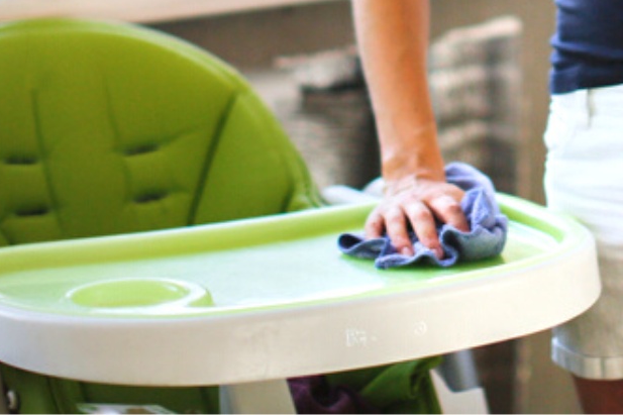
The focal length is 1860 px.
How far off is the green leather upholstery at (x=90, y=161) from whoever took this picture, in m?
about 1.74 m
